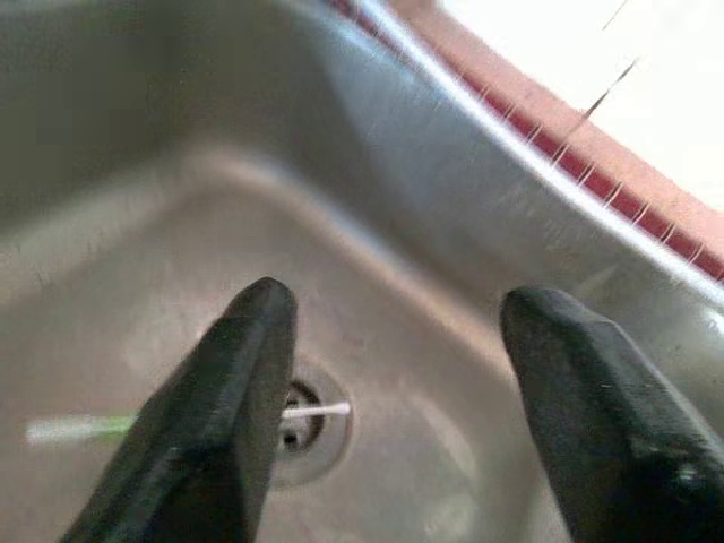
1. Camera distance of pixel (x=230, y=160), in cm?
It's roughly 33.5 cm from the lens.
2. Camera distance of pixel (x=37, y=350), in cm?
It's roughly 24.5 cm from the lens.
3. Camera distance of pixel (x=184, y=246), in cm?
It's roughly 31.3 cm from the lens.
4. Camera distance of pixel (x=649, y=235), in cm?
It's roughly 25.7 cm from the lens.
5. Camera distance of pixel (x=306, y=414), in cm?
It's roughly 29.3 cm from the lens.
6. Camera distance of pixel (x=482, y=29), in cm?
It's roughly 31.8 cm from the lens.
